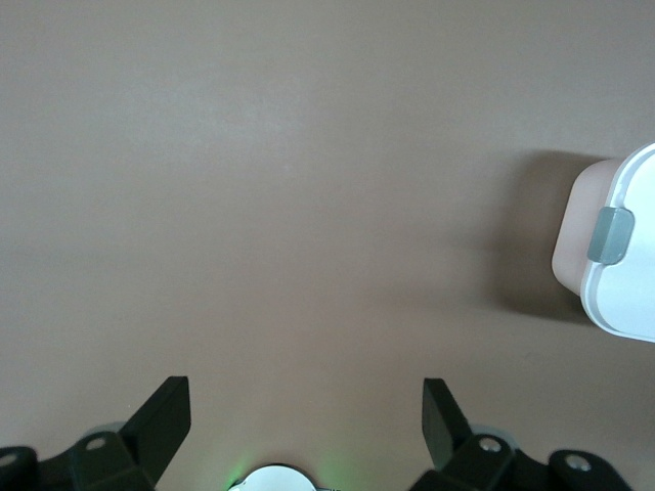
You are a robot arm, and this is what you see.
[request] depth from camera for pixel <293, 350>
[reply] about 65.4 cm
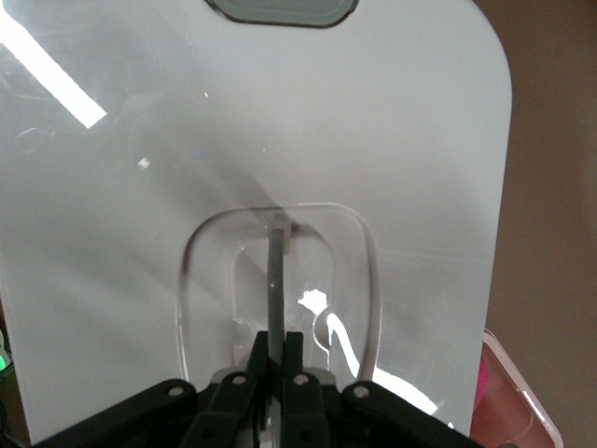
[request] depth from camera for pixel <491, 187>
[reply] about 17.1 cm
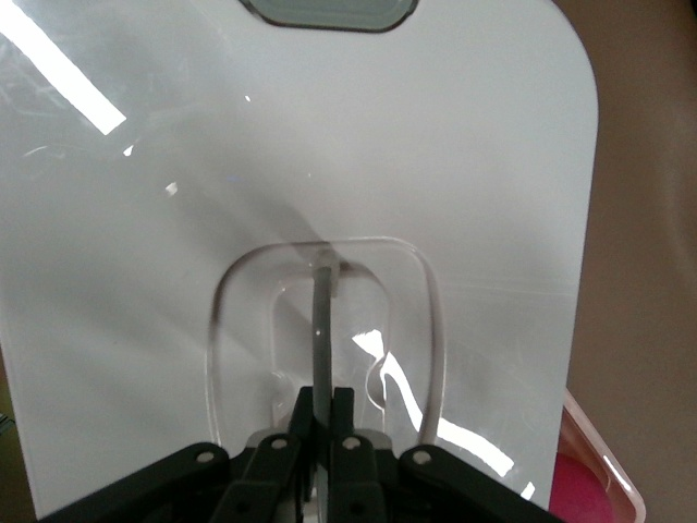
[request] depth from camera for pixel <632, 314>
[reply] about 56.3 cm
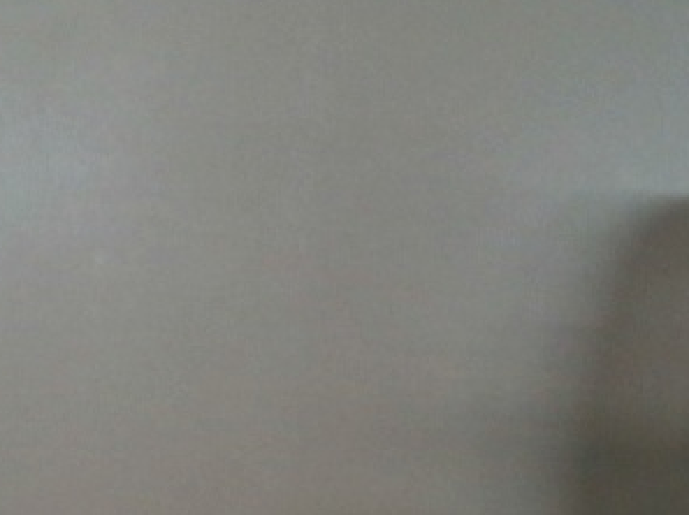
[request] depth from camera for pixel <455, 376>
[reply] about 61.6 cm
